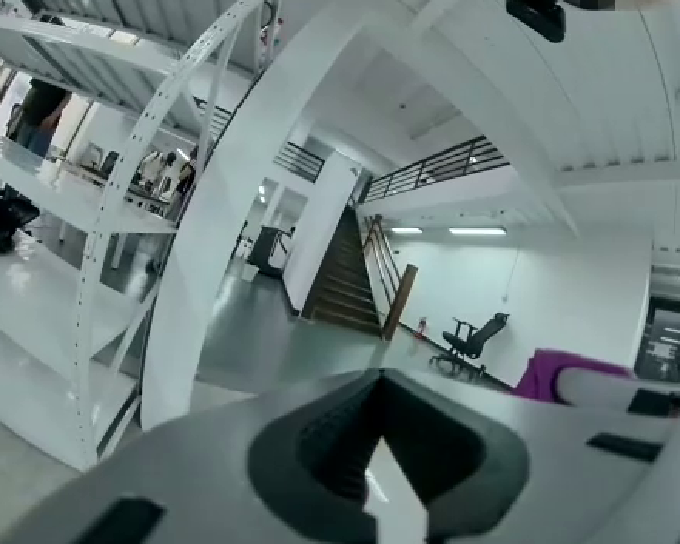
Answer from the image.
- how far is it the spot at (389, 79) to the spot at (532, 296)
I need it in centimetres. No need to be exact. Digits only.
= 538
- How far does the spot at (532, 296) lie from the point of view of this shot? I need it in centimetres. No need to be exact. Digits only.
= 265
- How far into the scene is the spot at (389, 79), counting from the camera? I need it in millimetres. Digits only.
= 4247
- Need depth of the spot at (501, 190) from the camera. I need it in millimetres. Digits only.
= 2316
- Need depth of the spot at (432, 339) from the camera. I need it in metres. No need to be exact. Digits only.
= 4.12
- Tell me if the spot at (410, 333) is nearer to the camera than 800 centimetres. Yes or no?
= yes
